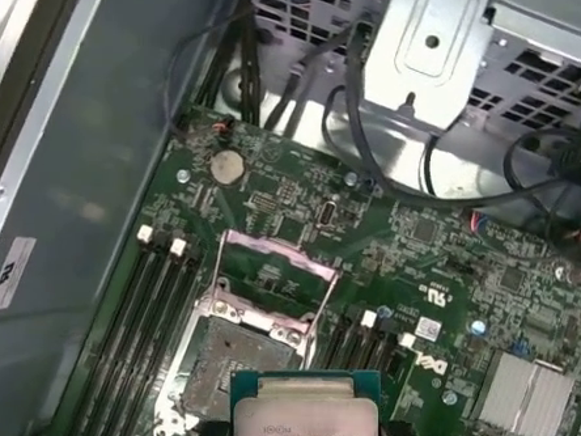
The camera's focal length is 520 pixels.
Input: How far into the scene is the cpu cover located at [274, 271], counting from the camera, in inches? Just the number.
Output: 12.1
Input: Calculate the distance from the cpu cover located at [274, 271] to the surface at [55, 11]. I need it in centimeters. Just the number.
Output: 18.3
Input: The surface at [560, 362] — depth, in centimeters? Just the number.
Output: 30.1
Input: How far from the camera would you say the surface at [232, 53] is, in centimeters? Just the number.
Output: 33.6
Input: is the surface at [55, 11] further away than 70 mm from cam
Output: yes
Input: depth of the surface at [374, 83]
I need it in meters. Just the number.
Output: 0.234
